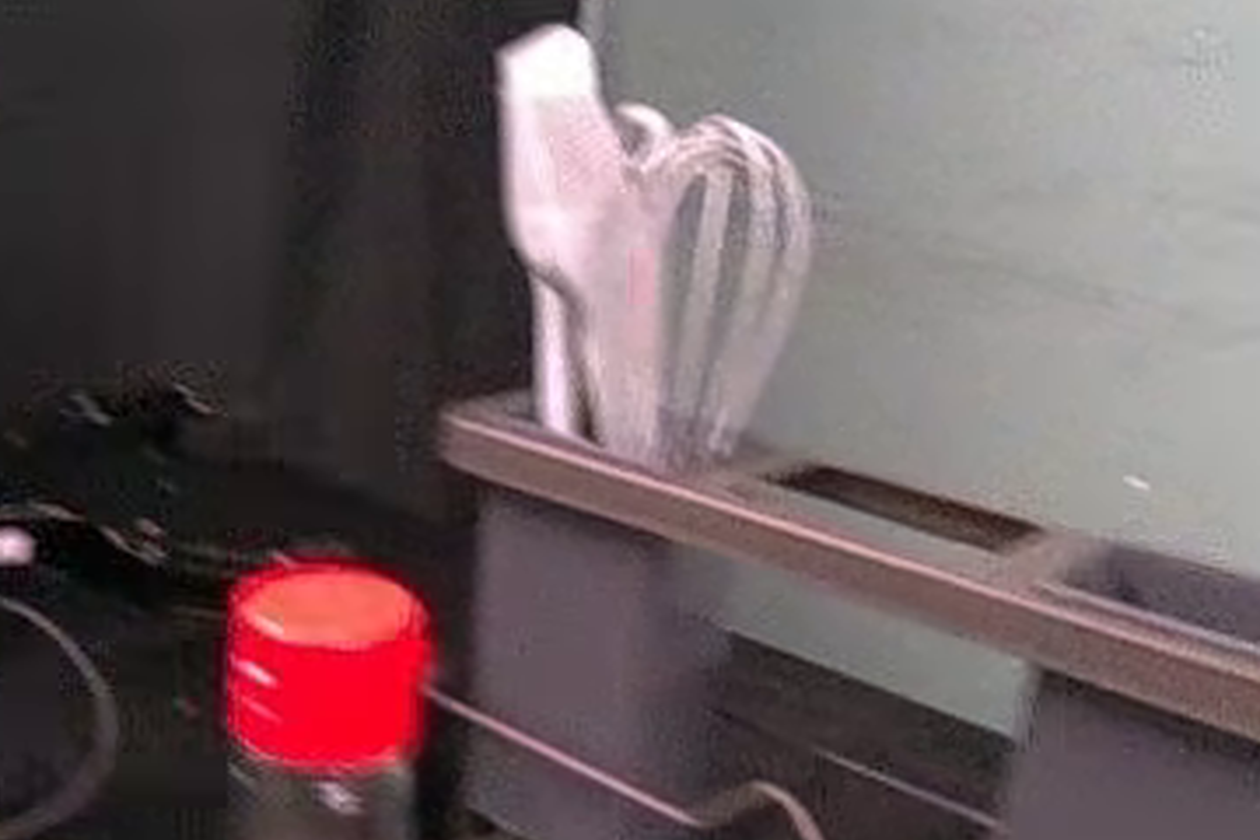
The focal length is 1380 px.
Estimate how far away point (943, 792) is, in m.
0.536
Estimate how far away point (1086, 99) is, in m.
0.777
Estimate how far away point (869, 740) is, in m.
0.571
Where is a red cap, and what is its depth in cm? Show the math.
Position in the image: (323, 635)
Opposite edges: (229, 665), (425, 665)
Apparent size = 425 − 229 = 196 px
Physical size ≈ 3.0 cm
Distance from the camera = focal length × physical size ÷ apparent size = 1380 × 3.0 ÷ 196 = 21.1 cm
